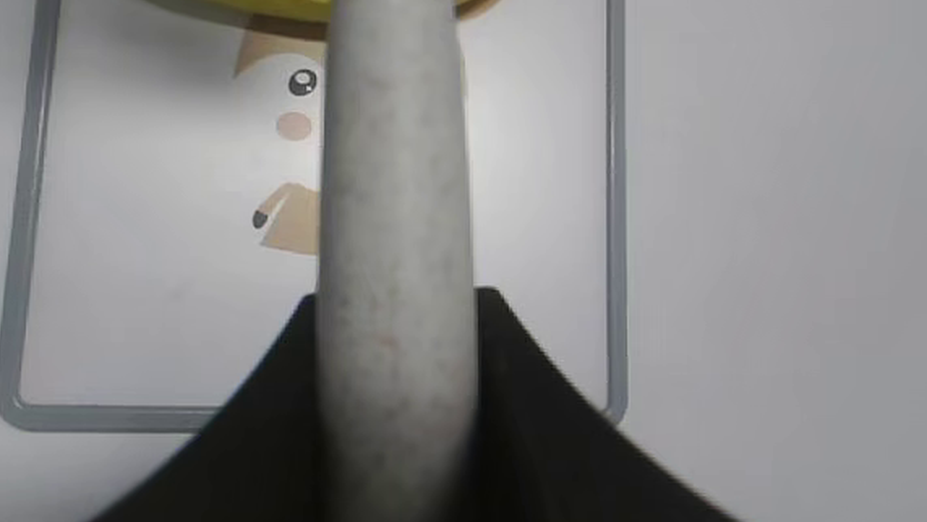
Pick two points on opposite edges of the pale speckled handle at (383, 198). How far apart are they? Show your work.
Real size ≈ 1.7 cm
Edges: (321, 201), (468, 196)
Size in pixels = √((468 − 321)² + (201 − 196)²) = 147 px
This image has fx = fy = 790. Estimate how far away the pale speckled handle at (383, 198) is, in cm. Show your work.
Distance = focal length × real size ÷ size in pixels = 790 × 1.7 ÷ 147 = 9.1 cm
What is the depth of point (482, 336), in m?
0.102
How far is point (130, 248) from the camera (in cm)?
28.5
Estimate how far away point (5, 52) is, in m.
0.288
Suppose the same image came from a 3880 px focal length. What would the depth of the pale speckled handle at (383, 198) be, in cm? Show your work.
Distance = focal length × real size ÷ size in pixels = 3880 × 1.7 ÷ 147 = 44.9 cm
